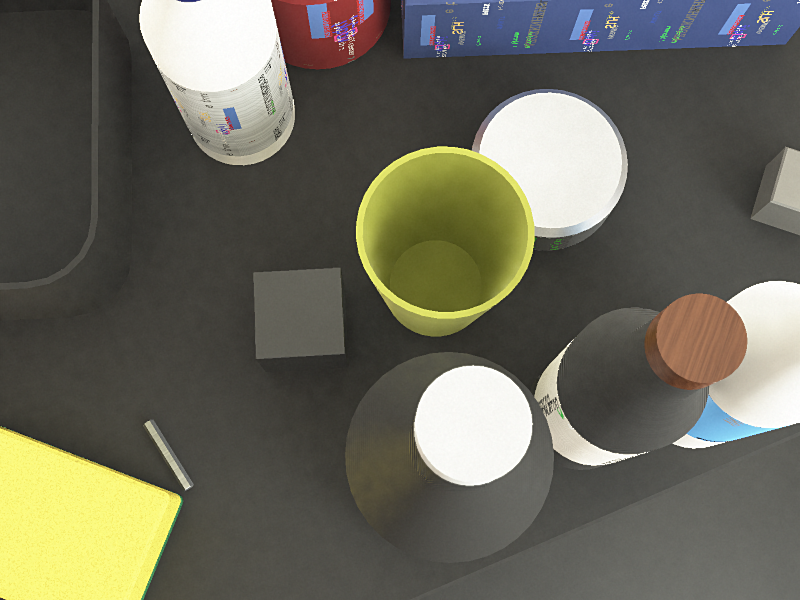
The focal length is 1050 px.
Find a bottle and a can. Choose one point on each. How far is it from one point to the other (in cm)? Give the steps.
Bottle: at (459, 447), depth ≈ 26.9 cm
Can: at (558, 161), depth ≈ 56.7 cm
Difference across the image ≈ 13.2 cm
Depth difference = 56.7 − 26.9 = 29.8 cm
Total distance = √(difference across the image² + depth difference²) = √(13.2² + 29.8²) = 32.6 cm
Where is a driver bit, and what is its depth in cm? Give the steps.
Pixel: (168, 455)
Edge pixels: (147, 421), (188, 488)
Size in the image = √((188 − 147)² + (488 − 421)²) = 79 px
Real size ≈ 4.3 cm
Distance = focal length × real size / size in the image = 1050 × 4.3 / 79 = 57.2 cm
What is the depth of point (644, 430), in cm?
41.6
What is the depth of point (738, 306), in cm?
43.6
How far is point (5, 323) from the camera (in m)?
0.581
